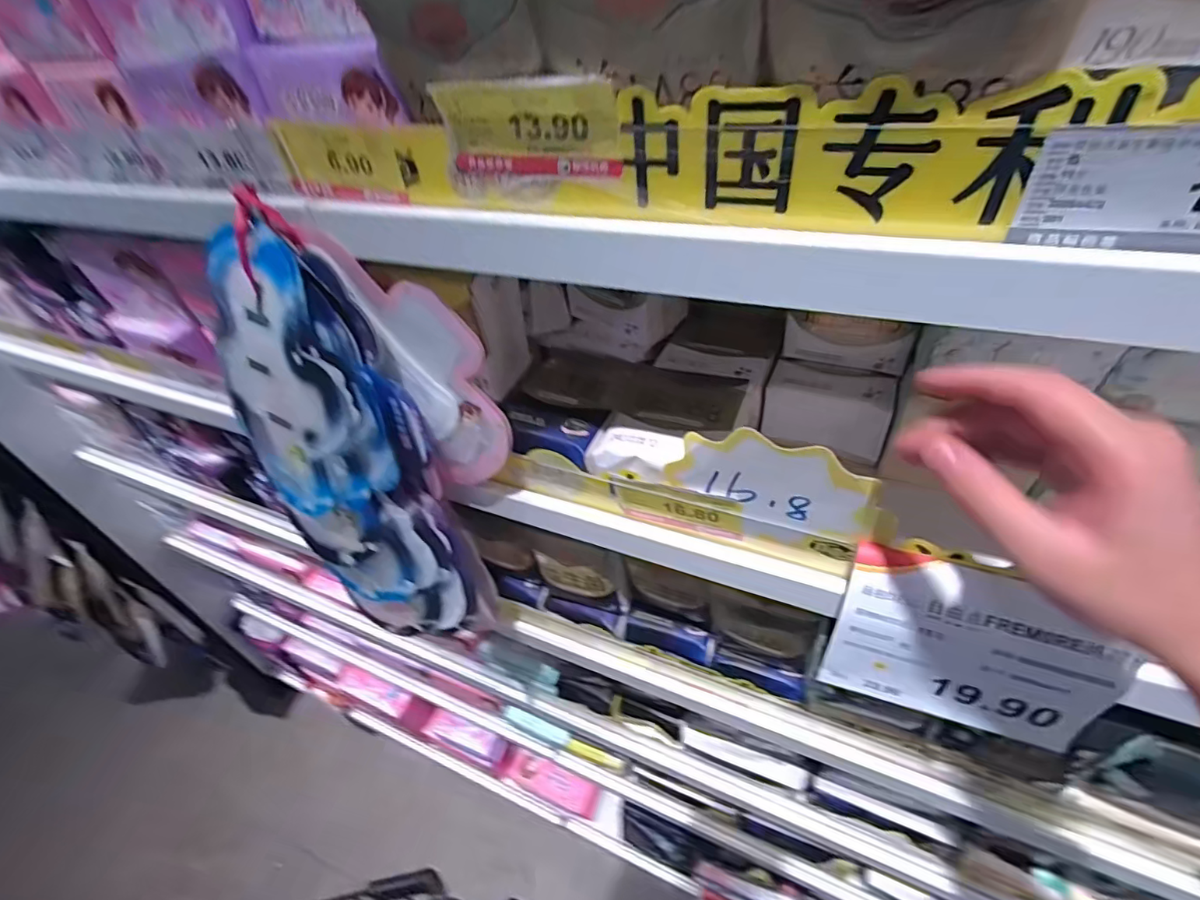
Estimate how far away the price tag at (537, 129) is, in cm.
24.3
